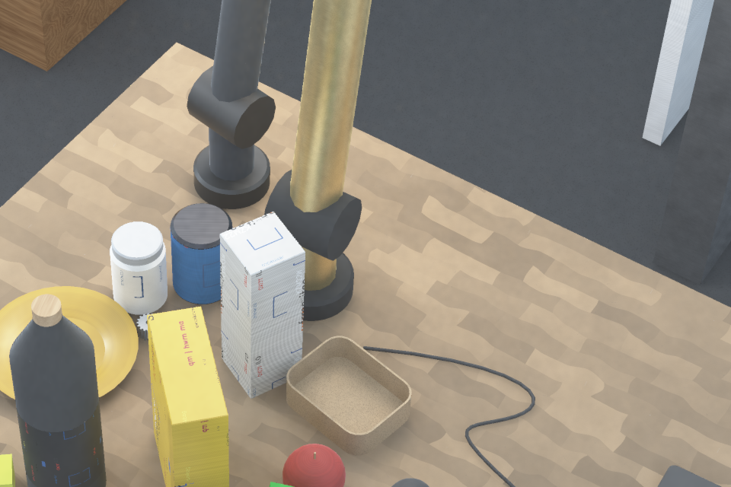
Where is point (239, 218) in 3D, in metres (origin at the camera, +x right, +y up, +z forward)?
(-0.160, 0.032, 2.495)

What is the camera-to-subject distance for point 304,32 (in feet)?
12.42

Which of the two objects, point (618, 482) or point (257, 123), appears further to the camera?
point (257, 123)

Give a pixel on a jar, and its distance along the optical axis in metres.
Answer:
(138,268), 2.315 metres

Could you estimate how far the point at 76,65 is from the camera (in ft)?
12.12

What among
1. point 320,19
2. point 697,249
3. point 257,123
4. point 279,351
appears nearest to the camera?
point 320,19

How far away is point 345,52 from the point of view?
6.999 feet

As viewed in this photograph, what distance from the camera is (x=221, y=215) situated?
2.35m

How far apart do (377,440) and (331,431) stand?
54mm

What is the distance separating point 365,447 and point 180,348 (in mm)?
288

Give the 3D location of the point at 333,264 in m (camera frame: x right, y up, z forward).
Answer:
(-0.039, -0.025, 2.362)

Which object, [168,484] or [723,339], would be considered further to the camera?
[723,339]

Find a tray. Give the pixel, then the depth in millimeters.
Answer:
[348,395], 2310 millimeters

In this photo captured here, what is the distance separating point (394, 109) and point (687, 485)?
5.073ft

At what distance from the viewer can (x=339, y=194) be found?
2.28m

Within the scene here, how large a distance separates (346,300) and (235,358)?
0.17 metres

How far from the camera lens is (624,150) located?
360.9cm

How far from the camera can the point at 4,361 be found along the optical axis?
7.587 ft

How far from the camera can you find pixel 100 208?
2496mm
